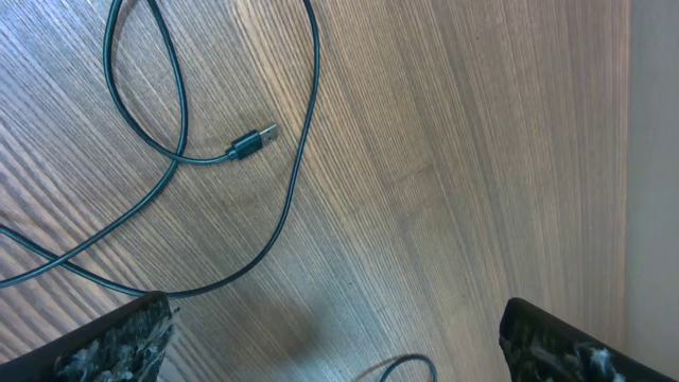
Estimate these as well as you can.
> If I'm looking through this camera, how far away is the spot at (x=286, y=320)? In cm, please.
26.6
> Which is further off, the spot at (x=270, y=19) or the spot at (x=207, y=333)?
spot at (x=207, y=333)
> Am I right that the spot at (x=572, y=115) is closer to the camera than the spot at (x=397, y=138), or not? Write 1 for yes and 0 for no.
0
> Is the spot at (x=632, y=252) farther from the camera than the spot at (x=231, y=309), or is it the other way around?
spot at (x=632, y=252)
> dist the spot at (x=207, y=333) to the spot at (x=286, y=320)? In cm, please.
5.8
